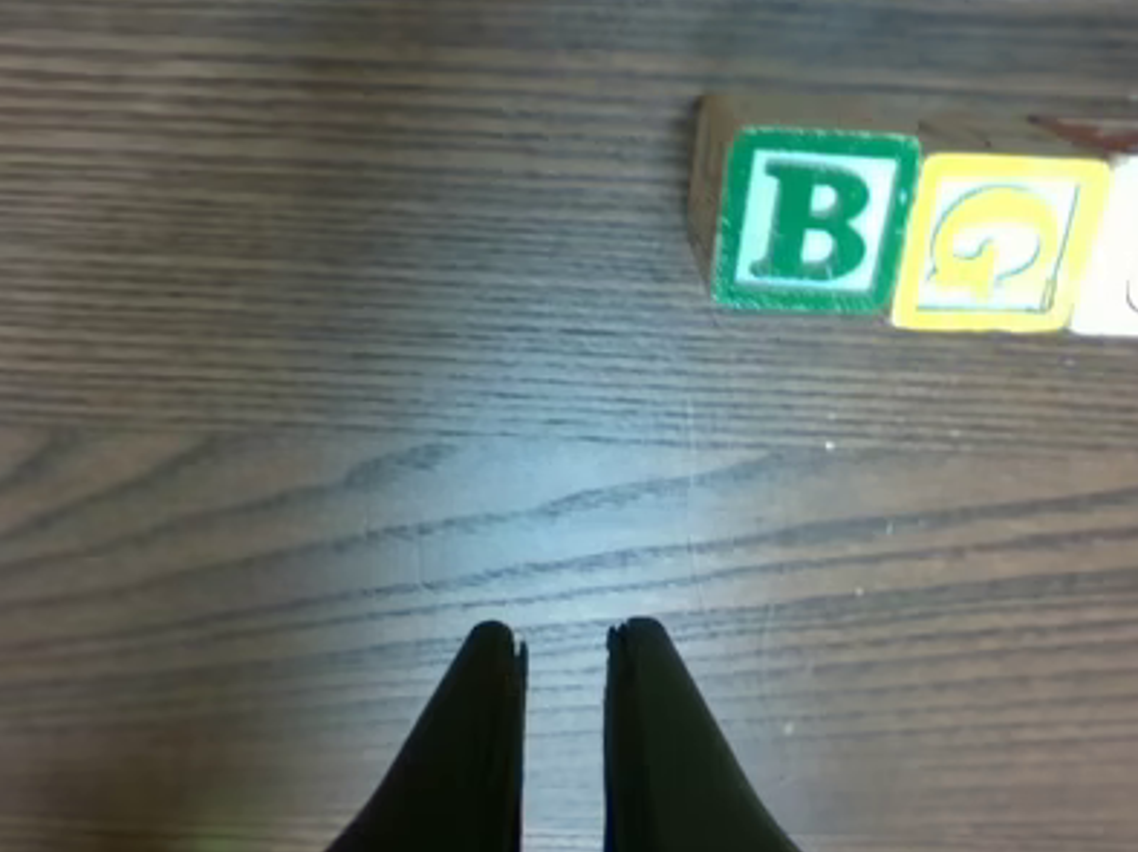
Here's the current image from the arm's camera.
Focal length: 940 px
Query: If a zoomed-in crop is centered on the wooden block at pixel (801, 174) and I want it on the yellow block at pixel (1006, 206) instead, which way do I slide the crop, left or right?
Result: Right.
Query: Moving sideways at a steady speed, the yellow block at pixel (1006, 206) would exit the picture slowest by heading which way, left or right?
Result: Left.
